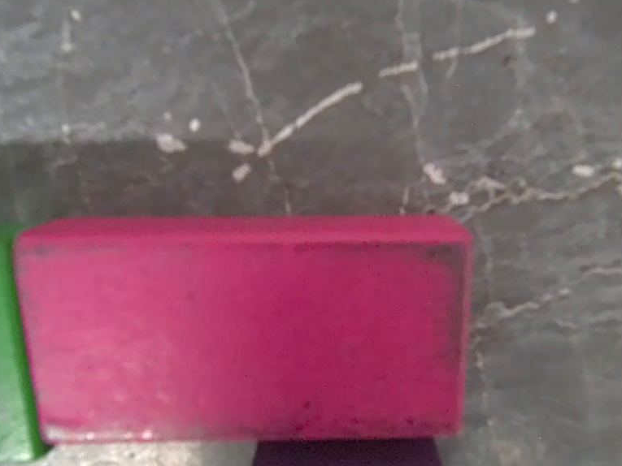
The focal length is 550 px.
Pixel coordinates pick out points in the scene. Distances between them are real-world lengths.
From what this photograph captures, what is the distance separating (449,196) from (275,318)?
3.3 cm

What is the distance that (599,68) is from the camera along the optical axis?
80 millimetres

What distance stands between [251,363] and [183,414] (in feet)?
0.04

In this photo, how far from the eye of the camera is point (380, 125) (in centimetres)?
8.3

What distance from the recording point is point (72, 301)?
0.07 metres

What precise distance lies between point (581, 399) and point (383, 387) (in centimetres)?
4.1

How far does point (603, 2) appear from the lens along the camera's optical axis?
0.08m

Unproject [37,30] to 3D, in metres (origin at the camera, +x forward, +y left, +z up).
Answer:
(0.083, 0.038, 0.026)

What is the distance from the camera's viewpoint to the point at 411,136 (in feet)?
0.27

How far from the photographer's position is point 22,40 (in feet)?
0.27

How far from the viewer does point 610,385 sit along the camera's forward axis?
89 mm

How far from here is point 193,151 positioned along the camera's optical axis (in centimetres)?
8.5

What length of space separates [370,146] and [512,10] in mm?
27

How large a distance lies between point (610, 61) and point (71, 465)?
107 mm

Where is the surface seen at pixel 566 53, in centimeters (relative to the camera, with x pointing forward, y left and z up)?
(8.0, -3.8, 2.5)

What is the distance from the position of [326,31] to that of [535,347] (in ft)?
0.19

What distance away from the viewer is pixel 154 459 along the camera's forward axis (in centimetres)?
9.5

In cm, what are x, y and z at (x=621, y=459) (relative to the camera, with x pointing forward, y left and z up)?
(9.2, -5.7, -3.8)
